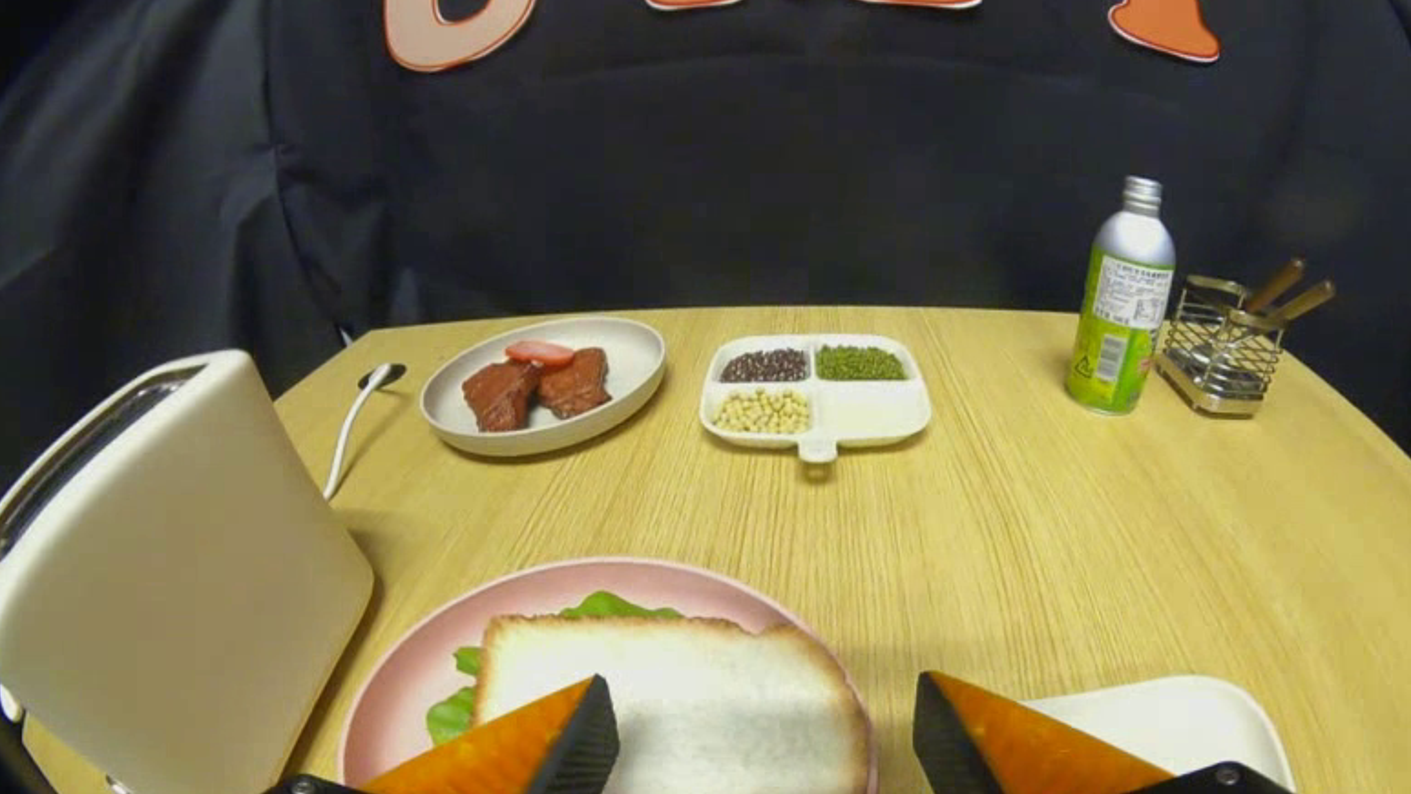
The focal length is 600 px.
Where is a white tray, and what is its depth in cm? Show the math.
Pixel: (867, 409)
Edge pixels: (701, 398), (928, 398)
Size in pixels = 928 − 701 = 227 px
Real size ≈ 16.9 cm
Depth = focal length × real size / size in pixels = 600 × 16.9 / 227 = 44.7 cm
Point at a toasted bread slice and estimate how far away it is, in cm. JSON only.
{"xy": [762, 783], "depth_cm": 16.4}
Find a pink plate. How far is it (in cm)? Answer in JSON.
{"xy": [413, 679], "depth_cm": 20.2}
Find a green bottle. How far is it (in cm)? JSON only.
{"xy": [1127, 287], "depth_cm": 35.9}
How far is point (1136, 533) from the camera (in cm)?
30.2
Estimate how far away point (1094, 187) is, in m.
0.575
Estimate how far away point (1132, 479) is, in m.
0.349
